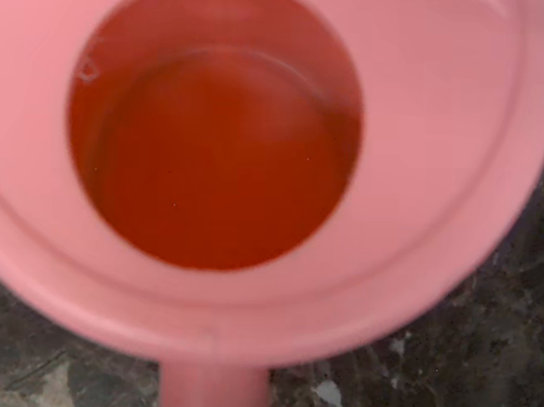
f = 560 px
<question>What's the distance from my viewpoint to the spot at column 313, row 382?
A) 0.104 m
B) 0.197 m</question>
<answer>B)</answer>
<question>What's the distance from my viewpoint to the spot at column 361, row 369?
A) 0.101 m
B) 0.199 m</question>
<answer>B)</answer>
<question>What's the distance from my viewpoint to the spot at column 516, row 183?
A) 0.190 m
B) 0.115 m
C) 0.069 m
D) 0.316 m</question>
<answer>C)</answer>
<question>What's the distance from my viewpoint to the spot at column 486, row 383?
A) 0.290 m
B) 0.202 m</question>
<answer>B)</answer>
